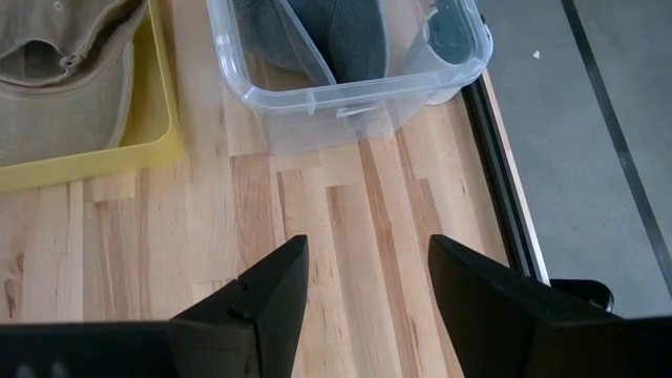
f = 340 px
Please report the left/right offset of the yellow bin seen at column 106, row 169 from the gripper. Report lengths in cm.
Answer: Left by 22.4 cm
Give the depth of the yellow bin seen at column 106, row 169 relative to the camera. Report lengths in cm.
Answer: 30.5 cm
